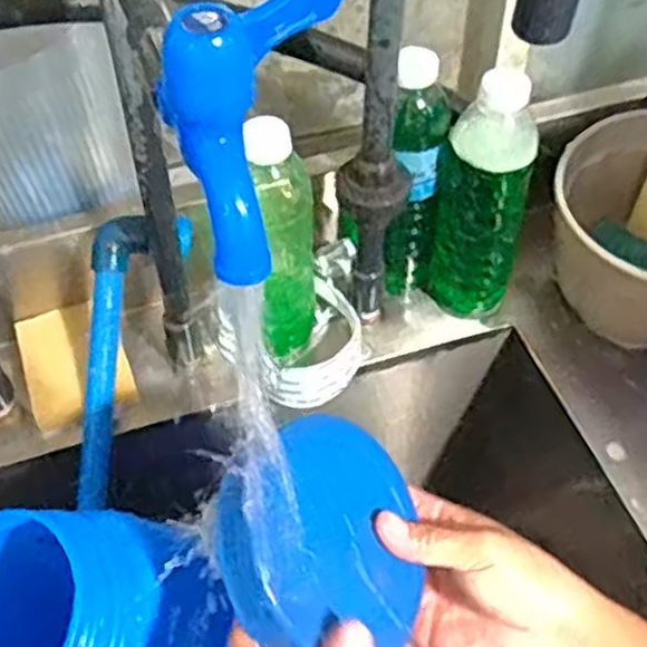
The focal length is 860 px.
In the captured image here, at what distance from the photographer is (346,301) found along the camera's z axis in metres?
0.687

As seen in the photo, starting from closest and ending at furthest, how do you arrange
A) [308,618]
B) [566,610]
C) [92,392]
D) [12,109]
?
1. [308,618]
2. [566,610]
3. [12,109]
4. [92,392]

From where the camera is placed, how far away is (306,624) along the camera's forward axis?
14.64 inches

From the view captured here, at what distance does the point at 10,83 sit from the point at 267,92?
280 mm

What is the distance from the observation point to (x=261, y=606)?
0.370 metres

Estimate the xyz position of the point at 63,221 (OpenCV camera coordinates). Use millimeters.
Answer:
(-200, -78, 652)

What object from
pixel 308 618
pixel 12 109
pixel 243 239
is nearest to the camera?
pixel 243 239

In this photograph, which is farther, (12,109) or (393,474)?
(12,109)

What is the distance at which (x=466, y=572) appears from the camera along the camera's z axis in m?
0.424

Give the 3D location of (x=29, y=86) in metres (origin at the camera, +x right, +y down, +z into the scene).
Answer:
(-0.192, -0.155, 0.554)

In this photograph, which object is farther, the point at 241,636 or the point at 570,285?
the point at 570,285

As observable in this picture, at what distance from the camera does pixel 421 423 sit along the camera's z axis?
32.82 inches

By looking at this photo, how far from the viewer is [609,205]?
2.352ft

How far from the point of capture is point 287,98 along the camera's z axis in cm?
78.2

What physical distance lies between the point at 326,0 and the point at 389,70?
244mm

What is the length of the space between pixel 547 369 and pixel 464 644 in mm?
285

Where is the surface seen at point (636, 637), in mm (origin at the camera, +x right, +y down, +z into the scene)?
(149, 150, 415)

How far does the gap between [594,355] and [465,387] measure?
6.15 inches

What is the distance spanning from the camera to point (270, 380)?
2.097ft

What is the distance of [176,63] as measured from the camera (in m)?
0.265

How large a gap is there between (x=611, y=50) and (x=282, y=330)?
1.374 feet

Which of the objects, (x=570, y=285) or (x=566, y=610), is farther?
(x=570, y=285)

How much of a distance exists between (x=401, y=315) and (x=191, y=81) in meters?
0.493
